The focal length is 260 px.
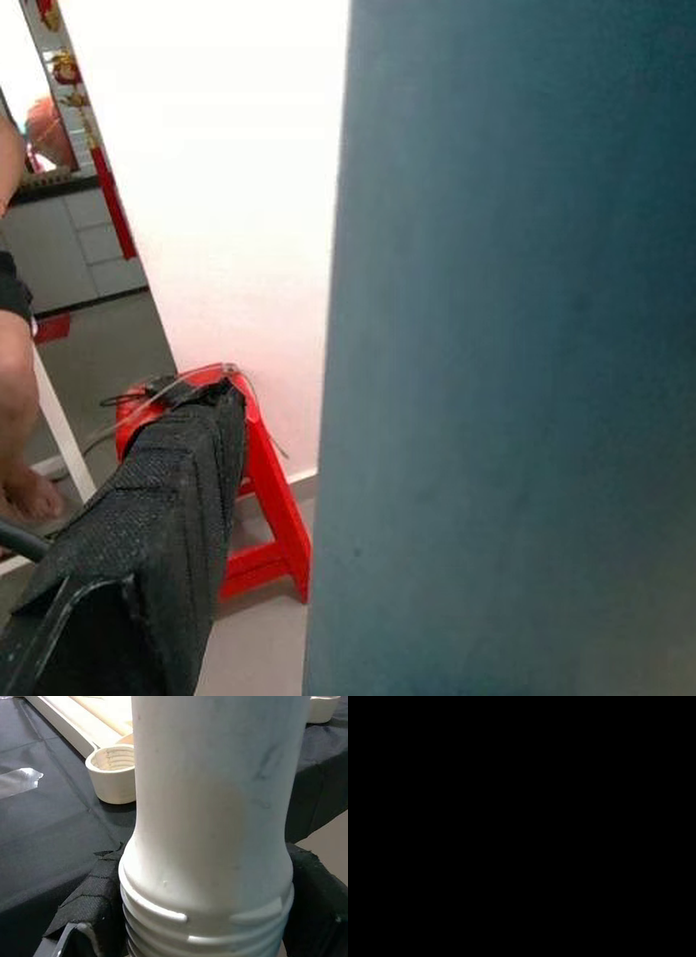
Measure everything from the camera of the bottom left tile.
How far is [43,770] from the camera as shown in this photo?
1.000 feet

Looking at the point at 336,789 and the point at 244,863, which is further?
the point at 336,789

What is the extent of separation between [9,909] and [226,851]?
0.556ft

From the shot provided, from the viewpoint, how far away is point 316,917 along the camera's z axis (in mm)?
63

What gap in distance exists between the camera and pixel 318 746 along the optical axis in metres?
0.326

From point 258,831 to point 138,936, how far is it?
0.041 metres

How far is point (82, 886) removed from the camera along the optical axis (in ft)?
0.230

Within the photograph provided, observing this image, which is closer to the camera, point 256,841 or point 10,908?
point 256,841

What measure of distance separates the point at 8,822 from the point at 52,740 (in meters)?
0.179

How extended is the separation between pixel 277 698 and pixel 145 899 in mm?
50

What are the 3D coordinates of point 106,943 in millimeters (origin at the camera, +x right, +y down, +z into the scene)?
(-17, 30, 65)

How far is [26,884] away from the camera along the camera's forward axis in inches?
7.09

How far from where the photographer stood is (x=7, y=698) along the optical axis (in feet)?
1.673

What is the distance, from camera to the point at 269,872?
2.30 inches

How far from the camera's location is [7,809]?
0.250 metres

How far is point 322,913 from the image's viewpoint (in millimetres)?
61

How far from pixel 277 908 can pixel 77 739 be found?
13.23 inches

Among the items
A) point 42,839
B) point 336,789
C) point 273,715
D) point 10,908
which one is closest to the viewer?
point 273,715

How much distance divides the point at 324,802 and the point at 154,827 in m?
0.373

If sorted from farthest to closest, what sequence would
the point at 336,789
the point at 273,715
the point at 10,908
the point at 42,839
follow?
the point at 336,789 → the point at 42,839 → the point at 10,908 → the point at 273,715

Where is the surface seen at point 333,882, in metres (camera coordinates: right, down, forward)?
(0.042, 0.015, 0.066)

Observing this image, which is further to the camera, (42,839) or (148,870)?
(42,839)

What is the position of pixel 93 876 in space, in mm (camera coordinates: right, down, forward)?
(-23, 14, 74)
